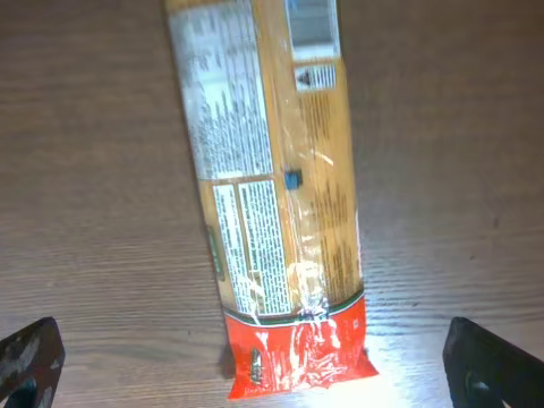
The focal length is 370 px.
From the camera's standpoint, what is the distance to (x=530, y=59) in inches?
8.49

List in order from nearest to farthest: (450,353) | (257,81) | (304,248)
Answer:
(450,353)
(257,81)
(304,248)

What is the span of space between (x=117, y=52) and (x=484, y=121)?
214mm

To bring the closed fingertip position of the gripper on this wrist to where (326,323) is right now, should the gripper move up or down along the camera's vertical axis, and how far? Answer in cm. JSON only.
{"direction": "down", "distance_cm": 3.2}

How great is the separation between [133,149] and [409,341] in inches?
8.60

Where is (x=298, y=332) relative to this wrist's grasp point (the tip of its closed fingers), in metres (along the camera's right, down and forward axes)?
(0.019, 0.036, 0.109)

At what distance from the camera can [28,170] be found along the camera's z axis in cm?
20.5

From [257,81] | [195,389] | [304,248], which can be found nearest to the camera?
[257,81]

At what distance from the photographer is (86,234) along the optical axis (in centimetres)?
21.6

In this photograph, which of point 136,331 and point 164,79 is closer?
point 164,79

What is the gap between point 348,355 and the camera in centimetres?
21.7

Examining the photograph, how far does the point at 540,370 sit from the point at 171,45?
202 millimetres

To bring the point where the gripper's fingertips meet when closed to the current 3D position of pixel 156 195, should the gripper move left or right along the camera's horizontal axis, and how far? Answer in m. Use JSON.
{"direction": "left", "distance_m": 0.064}

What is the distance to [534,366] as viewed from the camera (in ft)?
0.231

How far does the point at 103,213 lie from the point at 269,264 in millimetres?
104

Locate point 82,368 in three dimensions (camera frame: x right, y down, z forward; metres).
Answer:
(-0.126, 0.109, 0.237)

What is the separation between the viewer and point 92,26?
0.626 feet

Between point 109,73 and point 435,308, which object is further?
point 435,308

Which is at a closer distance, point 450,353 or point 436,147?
point 450,353

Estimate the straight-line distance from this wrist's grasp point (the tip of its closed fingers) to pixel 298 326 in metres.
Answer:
0.115

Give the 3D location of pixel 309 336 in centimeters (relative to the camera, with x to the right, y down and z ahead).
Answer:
(2.1, 7.3, 20.5)

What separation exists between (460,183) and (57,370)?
0.226 metres

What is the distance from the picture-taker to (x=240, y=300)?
205 mm

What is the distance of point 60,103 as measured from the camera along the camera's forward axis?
0.651ft

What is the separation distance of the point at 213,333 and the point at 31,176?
147 millimetres

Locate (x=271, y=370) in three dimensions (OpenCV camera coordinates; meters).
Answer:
(-0.001, 0.095, 0.211)

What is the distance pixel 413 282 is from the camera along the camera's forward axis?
0.242m
